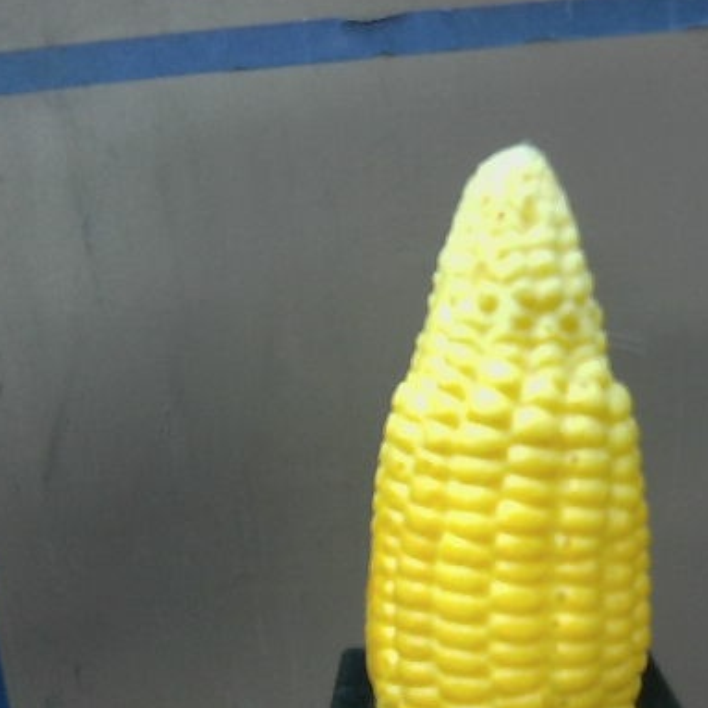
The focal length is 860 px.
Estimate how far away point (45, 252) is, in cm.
22.0
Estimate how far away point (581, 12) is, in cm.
21.2
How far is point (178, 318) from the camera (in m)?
0.224
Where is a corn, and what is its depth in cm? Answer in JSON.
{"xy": [507, 535], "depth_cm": 11.7}
